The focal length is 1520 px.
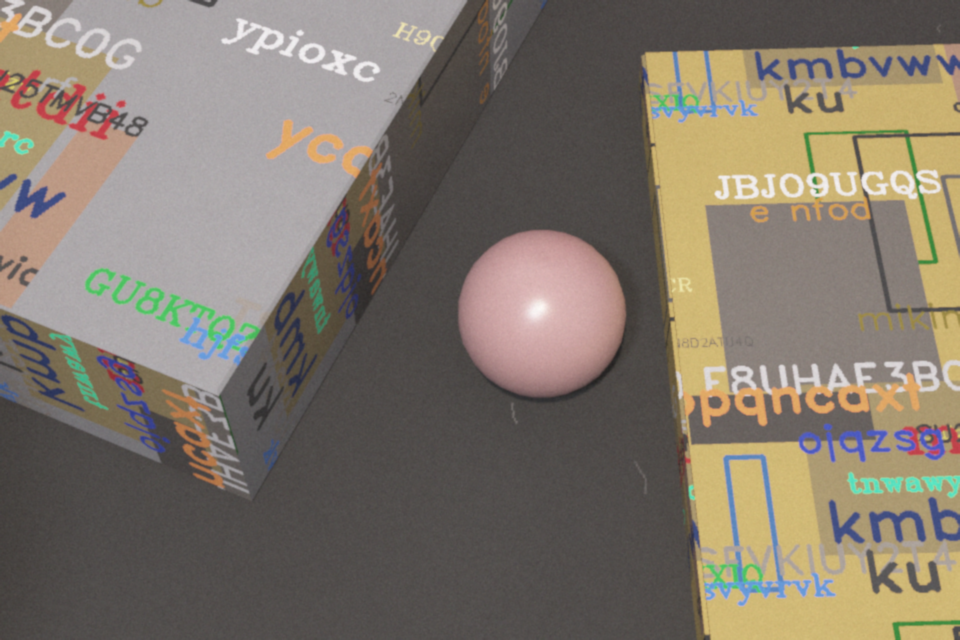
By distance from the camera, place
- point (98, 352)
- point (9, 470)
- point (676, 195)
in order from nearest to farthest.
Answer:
point (98, 352)
point (9, 470)
point (676, 195)

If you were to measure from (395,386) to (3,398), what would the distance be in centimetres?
9.6

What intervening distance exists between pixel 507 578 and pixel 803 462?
72 mm

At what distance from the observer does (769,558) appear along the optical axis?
1.089 ft

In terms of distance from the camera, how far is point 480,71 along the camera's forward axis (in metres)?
0.41

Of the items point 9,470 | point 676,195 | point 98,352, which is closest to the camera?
point 98,352

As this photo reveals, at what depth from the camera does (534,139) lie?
41.6 centimetres

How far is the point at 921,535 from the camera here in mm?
334

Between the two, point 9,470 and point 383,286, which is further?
point 383,286

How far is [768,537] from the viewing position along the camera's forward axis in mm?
335

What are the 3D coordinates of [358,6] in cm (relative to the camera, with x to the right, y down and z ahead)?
(-3.0, -7.7, 37.4)

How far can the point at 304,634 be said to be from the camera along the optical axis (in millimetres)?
338

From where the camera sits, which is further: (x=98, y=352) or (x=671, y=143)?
(x=671, y=143)

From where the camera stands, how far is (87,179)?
34.6 centimetres

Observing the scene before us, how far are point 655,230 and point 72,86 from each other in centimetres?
15.0

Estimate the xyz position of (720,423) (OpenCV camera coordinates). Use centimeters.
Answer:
(5.6, 2.4, 35.0)

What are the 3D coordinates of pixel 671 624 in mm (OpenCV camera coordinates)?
(43, 68, 338)

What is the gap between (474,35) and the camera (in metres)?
0.39

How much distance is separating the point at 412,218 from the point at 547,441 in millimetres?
72

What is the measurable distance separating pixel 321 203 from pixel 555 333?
0.197 ft

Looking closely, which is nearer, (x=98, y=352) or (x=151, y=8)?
(x=98, y=352)

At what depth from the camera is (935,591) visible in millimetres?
327

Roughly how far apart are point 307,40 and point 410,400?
0.09m
